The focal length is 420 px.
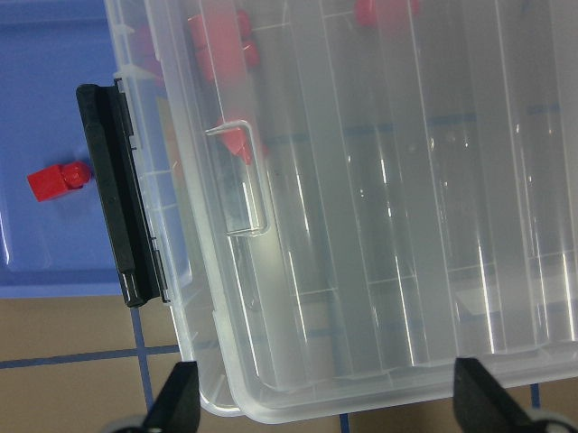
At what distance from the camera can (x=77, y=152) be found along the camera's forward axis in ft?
1.57

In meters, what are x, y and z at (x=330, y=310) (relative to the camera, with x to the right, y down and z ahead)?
(0.046, 0.111, 0.500)

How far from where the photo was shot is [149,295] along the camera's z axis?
33.8cm

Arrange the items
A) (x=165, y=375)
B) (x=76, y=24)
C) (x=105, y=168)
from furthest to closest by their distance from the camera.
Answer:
1. (x=165, y=375)
2. (x=76, y=24)
3. (x=105, y=168)

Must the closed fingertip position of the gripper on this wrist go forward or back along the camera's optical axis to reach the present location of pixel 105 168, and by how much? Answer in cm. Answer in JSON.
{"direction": "forward", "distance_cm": 16.1}

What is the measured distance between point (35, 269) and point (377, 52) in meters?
0.47

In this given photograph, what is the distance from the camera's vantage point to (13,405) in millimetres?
523

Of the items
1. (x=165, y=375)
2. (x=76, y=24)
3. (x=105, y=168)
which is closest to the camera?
(x=105, y=168)

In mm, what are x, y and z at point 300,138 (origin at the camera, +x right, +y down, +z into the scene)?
(10, -90, 472)

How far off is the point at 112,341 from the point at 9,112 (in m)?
0.29

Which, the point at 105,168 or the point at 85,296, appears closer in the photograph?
the point at 105,168

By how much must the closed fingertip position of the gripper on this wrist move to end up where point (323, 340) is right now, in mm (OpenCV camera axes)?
(27, 90, 345)

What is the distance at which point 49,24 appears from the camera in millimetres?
460

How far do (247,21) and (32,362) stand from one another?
480 mm

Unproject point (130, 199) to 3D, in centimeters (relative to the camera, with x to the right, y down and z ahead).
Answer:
(-12.6, -1.4, 32.9)

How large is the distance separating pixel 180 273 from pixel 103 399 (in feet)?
0.98

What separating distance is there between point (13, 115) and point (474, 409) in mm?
539

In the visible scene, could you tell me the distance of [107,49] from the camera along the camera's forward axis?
46.3 cm

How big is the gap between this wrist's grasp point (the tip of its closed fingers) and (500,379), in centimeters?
25.2

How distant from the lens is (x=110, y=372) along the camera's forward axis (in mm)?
516

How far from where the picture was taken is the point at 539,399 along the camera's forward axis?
0.52 meters

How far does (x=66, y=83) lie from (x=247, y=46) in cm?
21.0

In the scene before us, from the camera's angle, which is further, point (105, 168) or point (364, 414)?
point (364, 414)

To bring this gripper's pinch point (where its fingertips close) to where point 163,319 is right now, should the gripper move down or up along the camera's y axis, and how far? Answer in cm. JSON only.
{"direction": "down", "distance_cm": 6.5}

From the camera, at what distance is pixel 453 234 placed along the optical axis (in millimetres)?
483

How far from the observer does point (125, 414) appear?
52.4 cm

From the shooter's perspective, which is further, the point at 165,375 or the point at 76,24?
the point at 165,375
